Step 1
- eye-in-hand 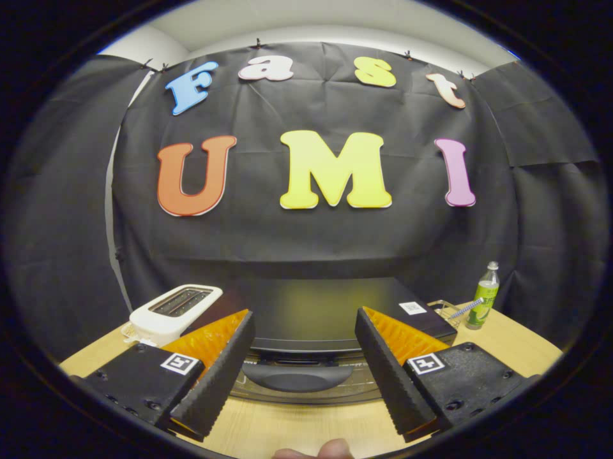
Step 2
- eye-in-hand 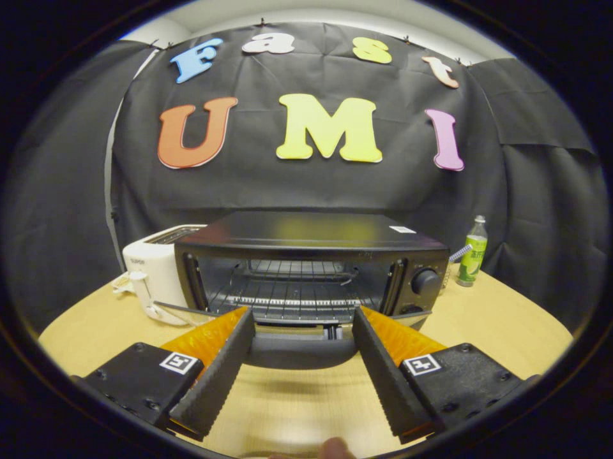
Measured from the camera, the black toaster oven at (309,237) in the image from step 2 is 21.9 centimeters away.
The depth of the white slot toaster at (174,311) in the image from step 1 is 27.3 centimeters.
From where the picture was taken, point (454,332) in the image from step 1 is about 15.9 centimeters away.
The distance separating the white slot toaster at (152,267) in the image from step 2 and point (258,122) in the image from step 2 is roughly 58.9 centimeters.
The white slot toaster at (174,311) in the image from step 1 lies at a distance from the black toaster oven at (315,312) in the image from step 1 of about 23.6 centimeters.
